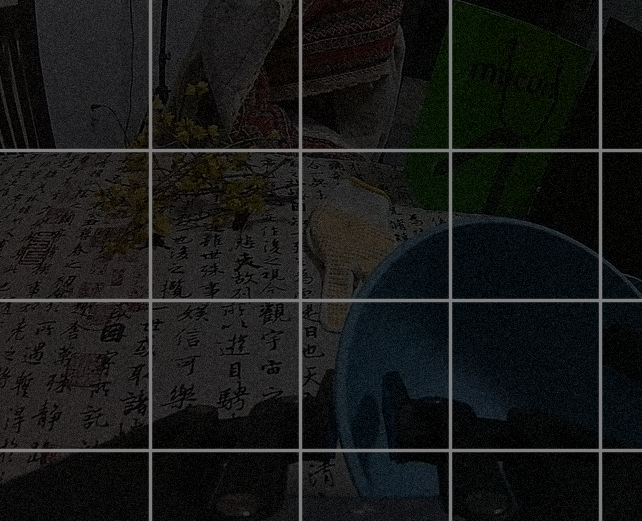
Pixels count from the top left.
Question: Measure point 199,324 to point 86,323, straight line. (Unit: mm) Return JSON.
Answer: {"estimate_mm": 110}

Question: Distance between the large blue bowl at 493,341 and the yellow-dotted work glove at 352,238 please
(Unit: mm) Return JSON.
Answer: {"estimate_mm": 279}

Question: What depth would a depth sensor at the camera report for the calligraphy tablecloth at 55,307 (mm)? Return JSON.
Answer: {"estimate_mm": 355}

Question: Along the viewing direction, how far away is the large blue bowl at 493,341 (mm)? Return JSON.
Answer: {"estimate_mm": 200}

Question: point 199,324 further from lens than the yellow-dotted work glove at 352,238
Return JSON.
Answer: {"estimate": false}

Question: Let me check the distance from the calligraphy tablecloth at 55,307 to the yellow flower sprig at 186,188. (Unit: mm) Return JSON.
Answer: {"estimate_mm": 191}

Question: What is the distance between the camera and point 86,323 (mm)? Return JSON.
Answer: {"estimate_mm": 348}

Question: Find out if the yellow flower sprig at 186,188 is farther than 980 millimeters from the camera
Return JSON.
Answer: {"estimate": false}

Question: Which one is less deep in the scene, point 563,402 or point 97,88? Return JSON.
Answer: {"estimate": "point 563,402"}

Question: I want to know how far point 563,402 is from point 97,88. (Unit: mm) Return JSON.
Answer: {"estimate_mm": 1767}

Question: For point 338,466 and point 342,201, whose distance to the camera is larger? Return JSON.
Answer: {"estimate": "point 342,201"}

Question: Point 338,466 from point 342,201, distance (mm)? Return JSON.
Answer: {"estimate_mm": 320}

